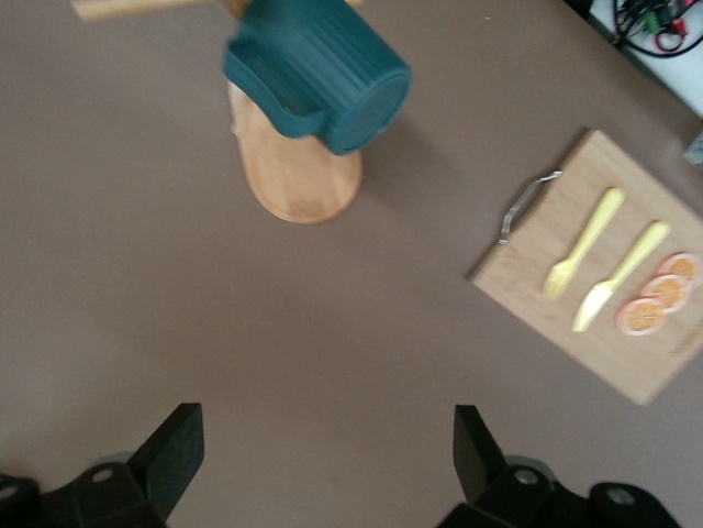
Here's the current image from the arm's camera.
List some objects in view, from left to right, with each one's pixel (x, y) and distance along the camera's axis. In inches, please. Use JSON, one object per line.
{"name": "wooden cutting board", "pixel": [299, 180], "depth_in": 20.3}
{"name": "teal ribbed mug", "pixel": [315, 67], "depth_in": 10.3}
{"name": "wooden cutting board", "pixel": [513, 274], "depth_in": 21.8}
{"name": "yellow fork", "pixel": [561, 273], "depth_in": 21.8}
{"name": "orange slice", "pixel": [644, 315], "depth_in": 22.6}
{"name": "yellow knife", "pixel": [650, 239], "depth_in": 21.5}
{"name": "orange slice", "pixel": [672, 290], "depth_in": 22.3}

